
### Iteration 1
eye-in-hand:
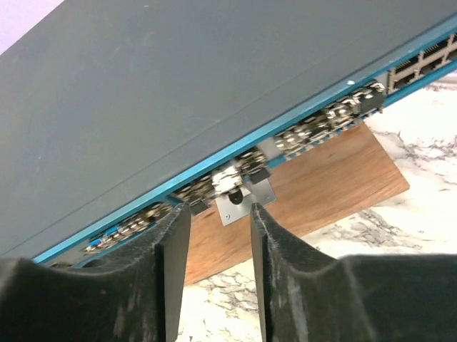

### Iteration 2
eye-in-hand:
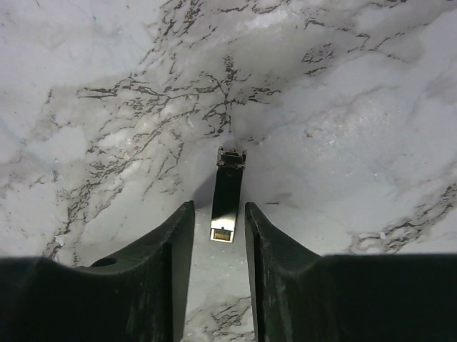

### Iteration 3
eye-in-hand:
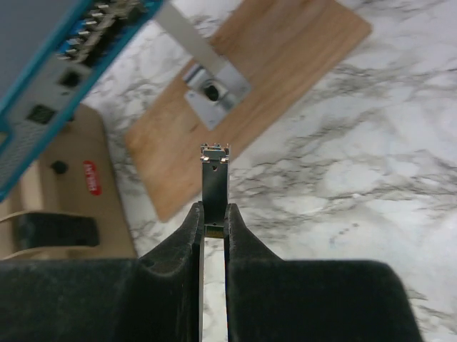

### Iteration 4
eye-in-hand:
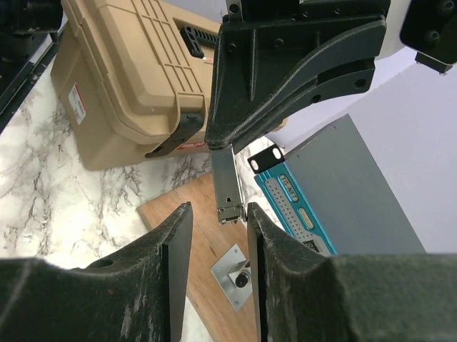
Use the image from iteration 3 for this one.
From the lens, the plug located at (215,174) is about 5.5 inches away.
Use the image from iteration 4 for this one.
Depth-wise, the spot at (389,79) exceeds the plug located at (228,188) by 26.9 inches.
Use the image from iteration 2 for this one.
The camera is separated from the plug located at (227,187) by 5.7 inches.
